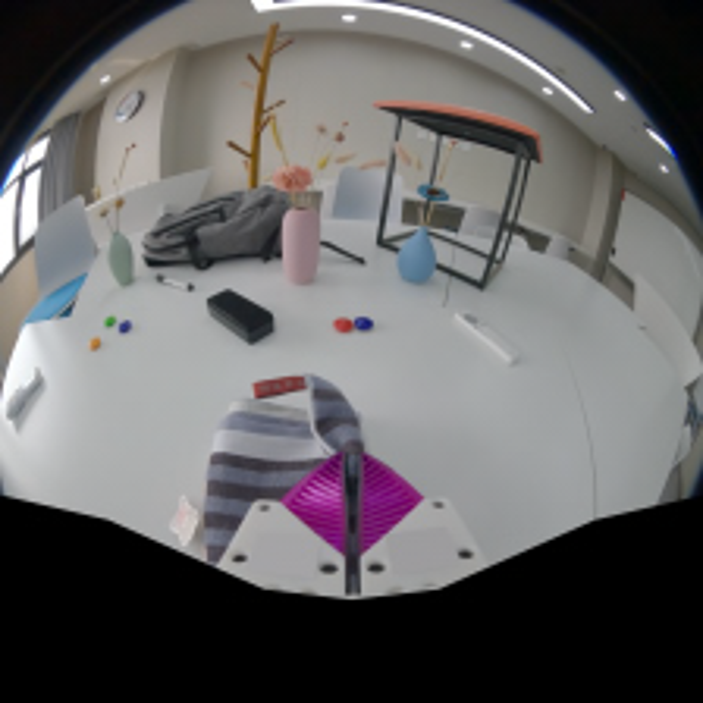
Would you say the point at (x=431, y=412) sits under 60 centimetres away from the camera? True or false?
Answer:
true
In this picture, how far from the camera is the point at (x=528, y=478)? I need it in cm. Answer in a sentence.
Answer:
The point at (x=528, y=478) appears at a camera distance of 24.9 centimetres.
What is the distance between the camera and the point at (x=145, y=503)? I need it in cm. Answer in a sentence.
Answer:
The point at (x=145, y=503) appears at a camera distance of 17.9 centimetres.
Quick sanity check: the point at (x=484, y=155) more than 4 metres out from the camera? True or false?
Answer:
false
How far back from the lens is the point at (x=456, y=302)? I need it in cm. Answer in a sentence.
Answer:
The distance from the camera to the point at (x=456, y=302) is 56.6 centimetres.
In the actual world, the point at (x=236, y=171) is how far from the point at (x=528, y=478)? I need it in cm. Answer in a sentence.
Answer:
A string stretched from the point at (x=236, y=171) to the point at (x=528, y=478) would measure 288.9 centimetres.
